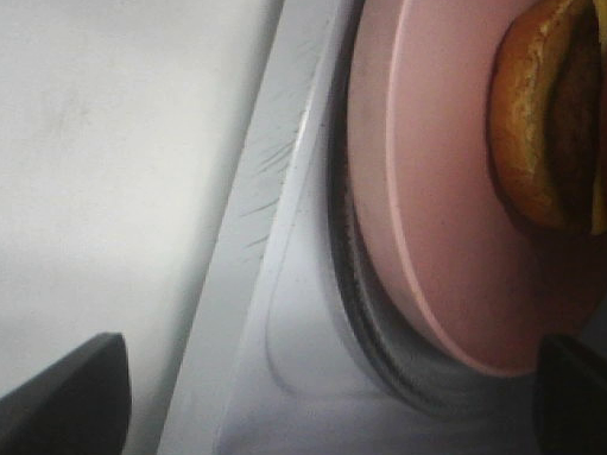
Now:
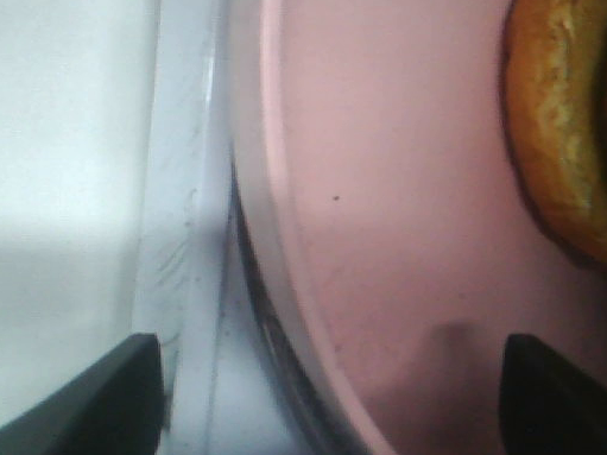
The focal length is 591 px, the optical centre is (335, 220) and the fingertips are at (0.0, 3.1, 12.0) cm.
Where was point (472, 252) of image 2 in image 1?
[453, 194]
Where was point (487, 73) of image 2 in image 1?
[482, 79]
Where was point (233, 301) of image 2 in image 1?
[307, 190]
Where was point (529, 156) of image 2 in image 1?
[501, 135]
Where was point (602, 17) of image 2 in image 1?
[560, 54]
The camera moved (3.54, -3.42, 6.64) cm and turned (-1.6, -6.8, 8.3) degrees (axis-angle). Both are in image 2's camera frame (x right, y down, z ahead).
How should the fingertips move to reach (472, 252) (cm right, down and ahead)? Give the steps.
Match in image 1: (453, 194)
Lens distortion: small
Corrected for the turn = (453, 194) rotated by (1.6, 6.8, -8.3) degrees = (522, 154)
Parallax in y = 154 - 252 = -98 px
Pixels from centre = 154 - 220 = -66 px
Depth = (focal length · move down - pixels from centre · move ahead) / parallax = (591 · (-3.42) - (-66) · 6.64) / (-98) = (-2021.22 - (-438.24)) / (-98) = -1582.98 / (-98) = 16.2 cm
Right of the camera = (x - centre x) · depth / focal length = (472 - 335) · 16.2 / 591 = 3.8 cm
Down from the camera = (y - centre y) · depth / focal length = (252 - 220) · 16.2 / 591 = 0.9 cm
From the fingertips = (right, down, depth) - fingertips = (3.8, 0.9, 16.2) - (0.0, 3.1, 12.0) = (3.8, -2.2, 4.2) cm
If I closed now, would that point be between the fingertips? no
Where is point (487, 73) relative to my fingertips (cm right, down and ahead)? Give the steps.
Match in image 1: (482, 79)
Lens distortion: small
Corrected for the turn = (482, 79) rotated by (1.6, 6.8, -8.3) degrees = (536, 30)
Parallax in x = 536 - 487 = 49 px
Pixels from centre = 536 - 335 = 201 px
Depth = (focal length · move right - pixels from centre · move ahead) / parallax = (591 · 3.54 - 201 · 6.64) / 49 = (2092.14 - 1334.64) / 49 = 757.5 / 49 = 15.5 cm
Right of the camera = (x - centre x) · depth / focal length = (487 - 335) · 15.5 / 591 = 4.0 cm
Down from the camera = (y - centre y) · depth / focal length = (73 - 220) · 15.5 / 591 = -3.9 cm
From the fingertips = (right, down, depth) - fingertips = (4.0, -3.9, 15.5) - (0.0, 3.1, 12.0) = (4.0, -7.0, 3.5) cm
If I closed now, would that point be between the fingertips? no
